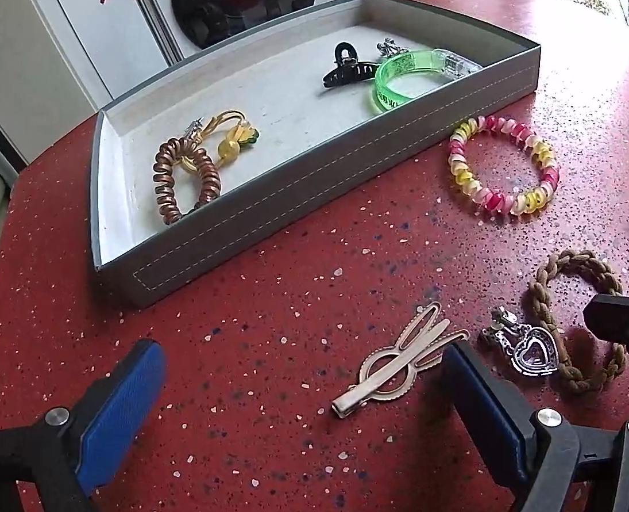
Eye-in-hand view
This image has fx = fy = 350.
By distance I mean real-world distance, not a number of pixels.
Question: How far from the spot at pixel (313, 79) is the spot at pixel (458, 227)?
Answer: It's about 17 cm.

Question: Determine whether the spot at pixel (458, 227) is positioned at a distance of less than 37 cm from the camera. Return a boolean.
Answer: True

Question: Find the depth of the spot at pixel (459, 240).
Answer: About 15 cm from the camera.

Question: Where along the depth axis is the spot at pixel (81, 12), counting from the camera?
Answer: 72 cm from the camera.

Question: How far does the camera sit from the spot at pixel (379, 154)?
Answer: It's about 17 cm away.

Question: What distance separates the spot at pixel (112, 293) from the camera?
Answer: I'd estimate 17 cm.

